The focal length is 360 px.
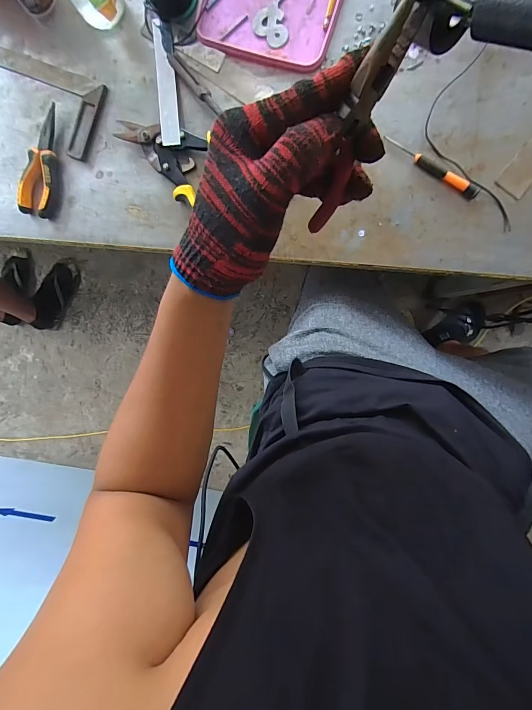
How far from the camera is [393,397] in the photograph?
44.4 cm

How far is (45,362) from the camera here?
139.4cm

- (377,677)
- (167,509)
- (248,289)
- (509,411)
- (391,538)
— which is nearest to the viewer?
(377,677)

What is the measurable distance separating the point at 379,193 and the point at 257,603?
1.637ft

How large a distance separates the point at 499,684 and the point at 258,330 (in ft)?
3.799

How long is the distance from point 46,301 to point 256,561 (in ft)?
4.522

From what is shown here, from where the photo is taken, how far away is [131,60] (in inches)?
20.87

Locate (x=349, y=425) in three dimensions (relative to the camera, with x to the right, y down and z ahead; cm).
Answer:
(9.5, 8.0, 41.3)

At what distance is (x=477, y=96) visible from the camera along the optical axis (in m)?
0.472

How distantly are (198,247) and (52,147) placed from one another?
47.9 cm

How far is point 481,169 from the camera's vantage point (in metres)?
0.487

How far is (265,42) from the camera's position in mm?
501

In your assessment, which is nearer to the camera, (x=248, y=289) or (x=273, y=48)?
(x=273, y=48)

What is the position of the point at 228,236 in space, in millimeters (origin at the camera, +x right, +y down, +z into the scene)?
(-23, -71, 219)

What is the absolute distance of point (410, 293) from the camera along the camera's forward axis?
3.876ft

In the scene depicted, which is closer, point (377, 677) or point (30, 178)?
point (377, 677)

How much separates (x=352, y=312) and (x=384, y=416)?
177 mm

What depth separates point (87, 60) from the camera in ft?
1.760

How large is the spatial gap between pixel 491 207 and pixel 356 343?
25.3 centimetres

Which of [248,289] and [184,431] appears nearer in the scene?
[184,431]

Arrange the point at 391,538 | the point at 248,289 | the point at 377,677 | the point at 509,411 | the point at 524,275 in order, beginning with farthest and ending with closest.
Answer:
the point at 248,289, the point at 509,411, the point at 524,275, the point at 391,538, the point at 377,677

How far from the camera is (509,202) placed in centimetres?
48.2

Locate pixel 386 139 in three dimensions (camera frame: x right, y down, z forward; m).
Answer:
(0.162, -0.291, 0.490)
